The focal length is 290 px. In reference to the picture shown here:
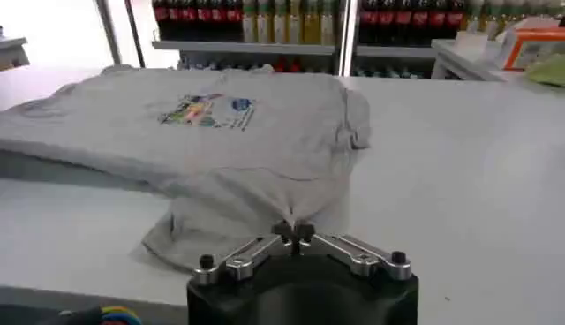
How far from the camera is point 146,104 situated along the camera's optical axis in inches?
20.11

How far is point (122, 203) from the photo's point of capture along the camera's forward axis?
30.1 centimetres

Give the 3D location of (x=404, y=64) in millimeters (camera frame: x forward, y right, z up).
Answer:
(1508, 617, 534)

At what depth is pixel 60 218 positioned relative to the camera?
277 millimetres

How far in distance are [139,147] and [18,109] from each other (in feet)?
0.93

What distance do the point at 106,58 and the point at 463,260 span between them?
263.4 cm

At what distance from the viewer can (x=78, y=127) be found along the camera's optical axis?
42.7 centimetres

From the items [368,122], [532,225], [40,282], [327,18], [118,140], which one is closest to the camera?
[40,282]

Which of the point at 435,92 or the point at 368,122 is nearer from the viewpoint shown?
the point at 368,122

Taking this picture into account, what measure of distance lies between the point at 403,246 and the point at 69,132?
1.488ft

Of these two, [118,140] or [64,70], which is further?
[64,70]

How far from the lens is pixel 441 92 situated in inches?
23.59

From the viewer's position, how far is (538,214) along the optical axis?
0.29 meters

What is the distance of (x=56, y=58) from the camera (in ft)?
7.43

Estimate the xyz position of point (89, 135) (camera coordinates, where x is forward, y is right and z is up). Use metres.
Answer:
(0.401, -0.272, 0.045)

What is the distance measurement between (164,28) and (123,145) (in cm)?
129.6

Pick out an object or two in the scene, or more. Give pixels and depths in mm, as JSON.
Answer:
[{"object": "shirt", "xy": [221, 132], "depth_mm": 419}]

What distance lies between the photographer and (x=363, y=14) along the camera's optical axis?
126.0 centimetres
